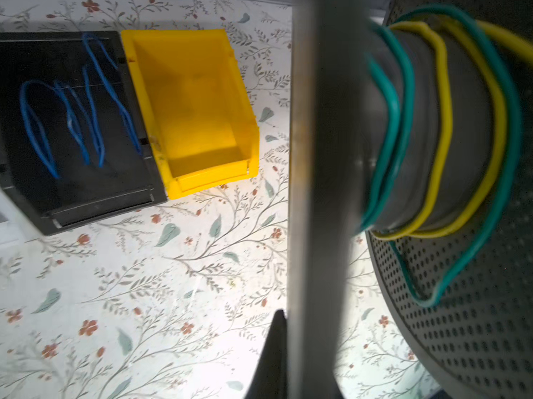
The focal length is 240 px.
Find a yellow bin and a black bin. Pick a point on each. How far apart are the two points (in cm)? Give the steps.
Yellow bin: pixel (197, 113), depth ≈ 35.5 cm
Black bin: pixel (110, 182), depth ≈ 30.1 cm
Difference across the image ≈ 13.0 cm
Depth difference = 35.5 - 30.1 = 5.4 cm
Total distance = √(difference across the image² + depth difference²) = √(13.0² + 5.4²) = 14.1 cm
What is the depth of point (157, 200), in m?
0.289
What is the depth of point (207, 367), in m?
0.306
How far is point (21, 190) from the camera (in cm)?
21.7
